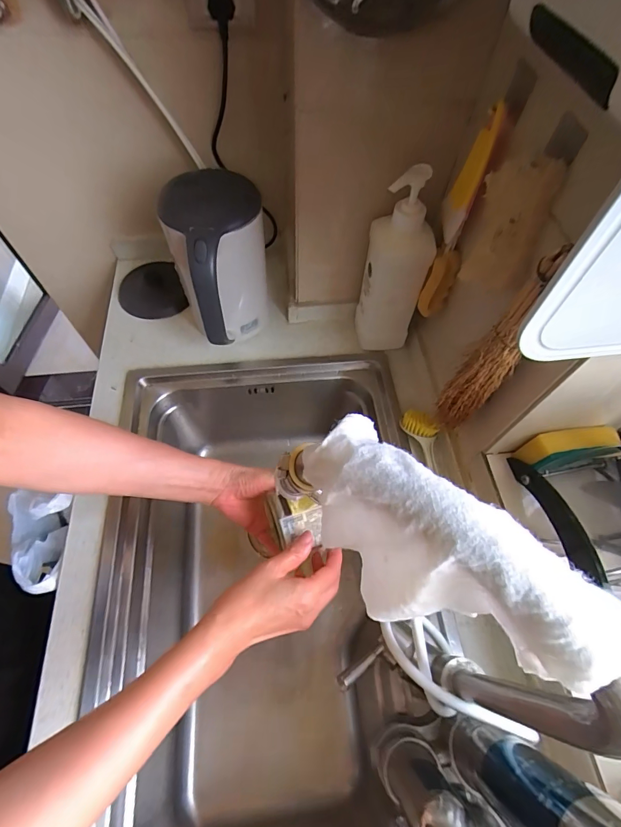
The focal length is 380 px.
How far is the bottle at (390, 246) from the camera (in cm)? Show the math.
Endpoints: (416, 164), (383, 350)
Physical span ≈ 27.9 cm
Apparent span = √((416 − 383)² + (350 − 164)²) = 189 px
Distance = focal length × physical span ÷ apparent span = 380 × 27.9 ÷ 189 = 56.1 cm
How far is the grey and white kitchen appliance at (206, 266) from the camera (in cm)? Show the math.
Endpoints: (195, 170), (254, 335)
Physical span ≈ 26.4 cm
Apparent span = √((254 − 195)² + (335 − 170)²) = 175 px
Distance = focal length × physical span ÷ apparent span = 380 × 26.4 ÷ 175 = 57.3 cm
